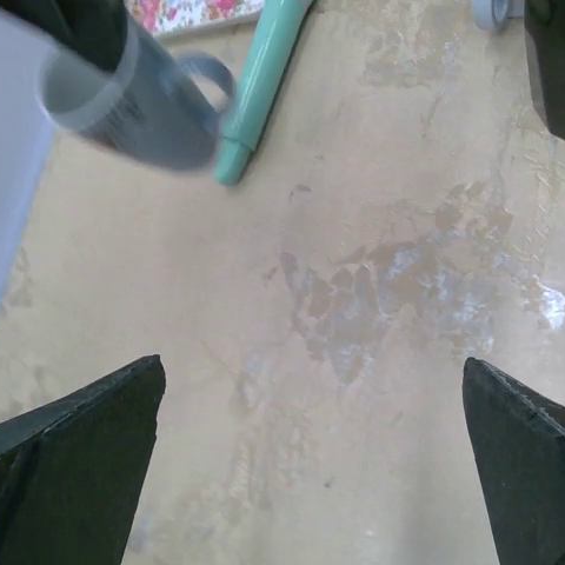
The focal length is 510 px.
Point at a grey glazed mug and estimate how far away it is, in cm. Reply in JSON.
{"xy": [139, 111], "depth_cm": 26.2}
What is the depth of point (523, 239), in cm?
31.2
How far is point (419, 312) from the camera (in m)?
0.329
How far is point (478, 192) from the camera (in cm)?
33.3
